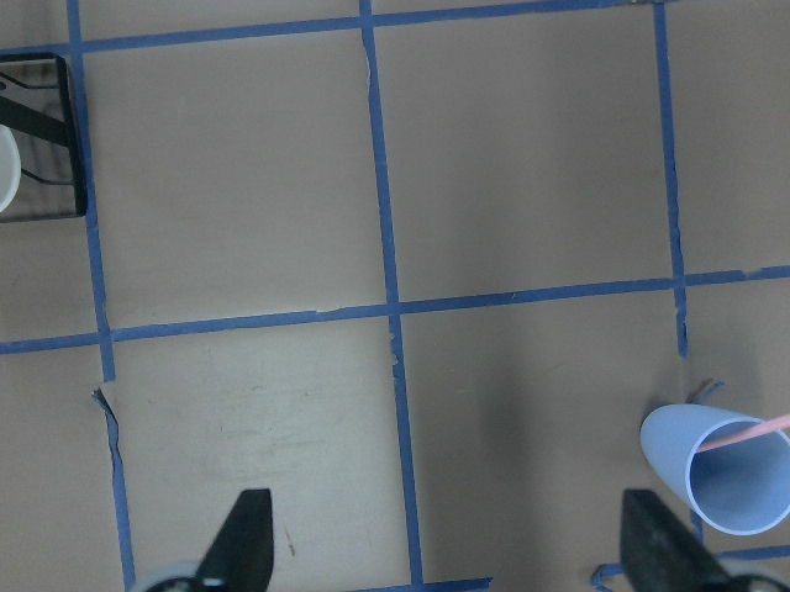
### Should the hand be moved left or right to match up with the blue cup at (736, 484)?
right

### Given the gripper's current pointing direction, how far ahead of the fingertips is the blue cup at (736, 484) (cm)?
25.9

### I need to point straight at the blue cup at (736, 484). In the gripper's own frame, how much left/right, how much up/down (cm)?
right by 24.3, down by 11.2

